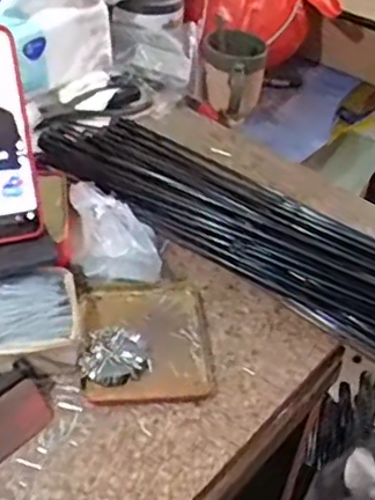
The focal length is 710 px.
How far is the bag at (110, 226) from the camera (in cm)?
63.2
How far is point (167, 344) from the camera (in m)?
0.57
